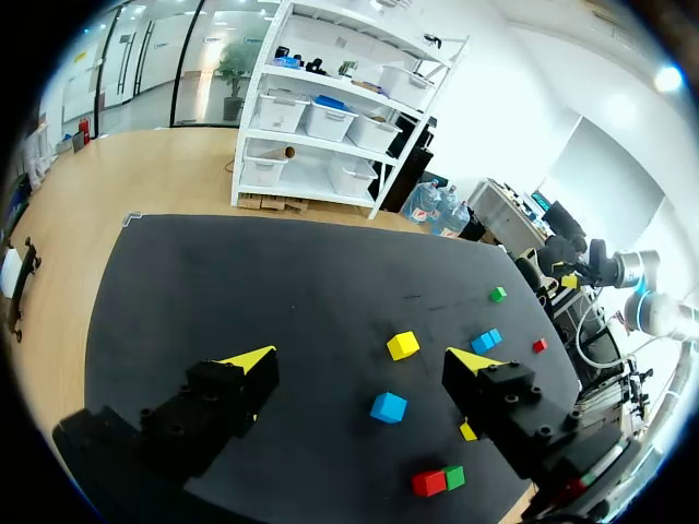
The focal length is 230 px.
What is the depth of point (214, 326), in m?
0.235
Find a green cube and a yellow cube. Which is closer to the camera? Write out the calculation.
Green cube: pixel (498, 294), depth ~ 51.7 cm
Yellow cube: pixel (404, 344), depth ~ 30.2 cm
Comparison: 30.2 < 51.7
Closer: yellow cube
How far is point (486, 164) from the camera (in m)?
2.217
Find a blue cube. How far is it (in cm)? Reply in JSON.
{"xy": [389, 406], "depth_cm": 23.2}
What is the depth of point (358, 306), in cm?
35.1
